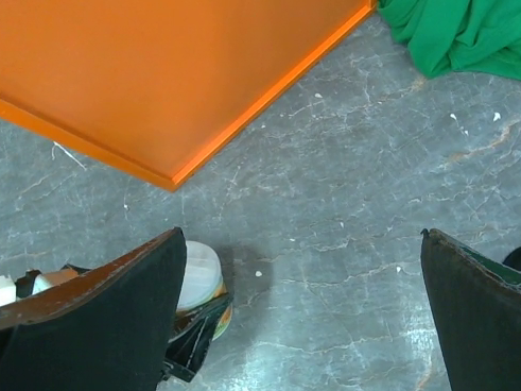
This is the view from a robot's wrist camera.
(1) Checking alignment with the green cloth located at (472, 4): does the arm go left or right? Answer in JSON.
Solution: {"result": "right"}
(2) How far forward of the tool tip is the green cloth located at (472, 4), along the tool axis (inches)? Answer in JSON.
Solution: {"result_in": 12.9}
